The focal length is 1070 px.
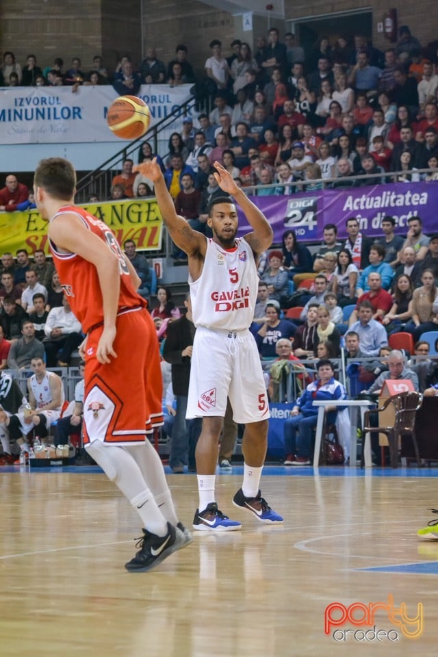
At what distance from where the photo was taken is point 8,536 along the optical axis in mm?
6793

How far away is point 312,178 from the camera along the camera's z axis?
2073 cm

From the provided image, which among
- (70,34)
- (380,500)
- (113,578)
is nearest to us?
(113,578)

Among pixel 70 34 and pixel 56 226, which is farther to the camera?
pixel 70 34

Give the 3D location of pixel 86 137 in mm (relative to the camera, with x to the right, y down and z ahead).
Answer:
(-3298, -4764, 26734)

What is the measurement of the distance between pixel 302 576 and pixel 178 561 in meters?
0.93

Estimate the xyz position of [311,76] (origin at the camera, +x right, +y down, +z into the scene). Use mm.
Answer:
(2027, -5555, 23641)

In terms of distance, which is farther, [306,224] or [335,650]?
[306,224]

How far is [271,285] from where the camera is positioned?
19.0m

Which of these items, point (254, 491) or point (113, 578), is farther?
point (254, 491)

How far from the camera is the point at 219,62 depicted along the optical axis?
25938mm

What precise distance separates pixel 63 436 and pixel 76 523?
10423mm

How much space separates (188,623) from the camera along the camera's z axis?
12.1 feet

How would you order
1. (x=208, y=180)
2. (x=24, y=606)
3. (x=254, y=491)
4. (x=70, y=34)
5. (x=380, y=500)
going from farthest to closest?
(x=70, y=34)
(x=208, y=180)
(x=380, y=500)
(x=254, y=491)
(x=24, y=606)

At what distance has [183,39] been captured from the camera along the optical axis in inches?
1160

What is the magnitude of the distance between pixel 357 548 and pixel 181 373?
29.7 ft

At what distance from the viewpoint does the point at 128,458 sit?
5172 mm

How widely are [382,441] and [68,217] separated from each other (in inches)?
416

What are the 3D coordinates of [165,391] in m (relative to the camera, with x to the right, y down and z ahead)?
(-0.87, 1.02, 17.44)

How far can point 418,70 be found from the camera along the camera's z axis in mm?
22422

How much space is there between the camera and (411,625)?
3531 mm

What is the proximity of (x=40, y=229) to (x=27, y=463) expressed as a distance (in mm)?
7212

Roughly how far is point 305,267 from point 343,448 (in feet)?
15.4
